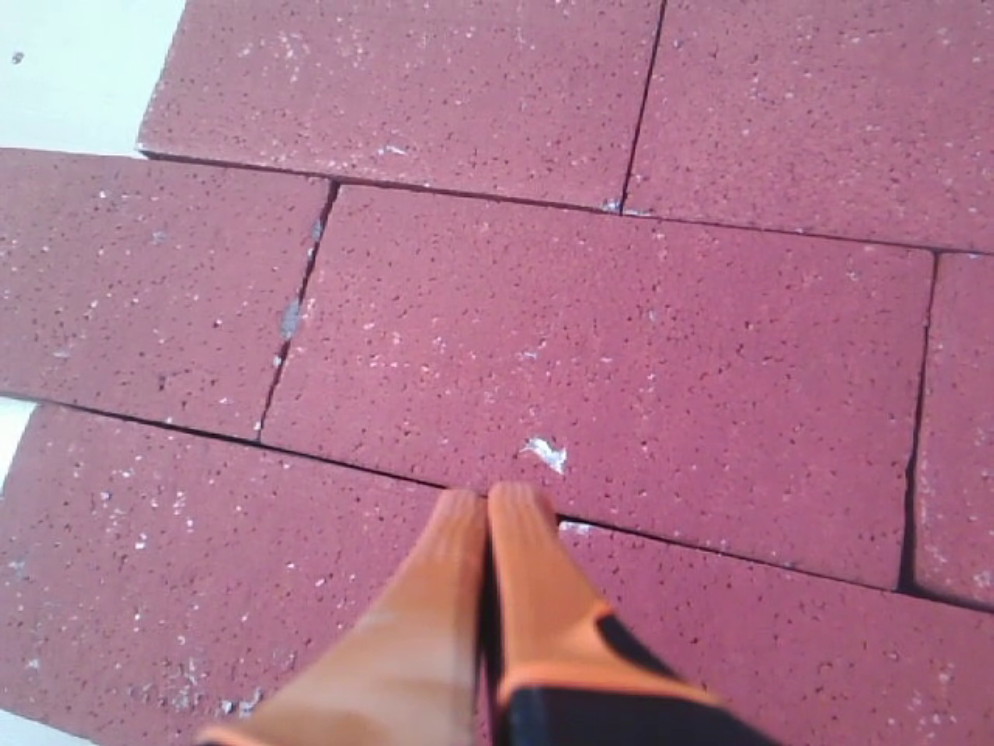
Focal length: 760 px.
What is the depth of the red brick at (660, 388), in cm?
28.4
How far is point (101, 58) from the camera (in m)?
0.454
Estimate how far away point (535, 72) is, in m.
0.330
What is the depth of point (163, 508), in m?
0.313
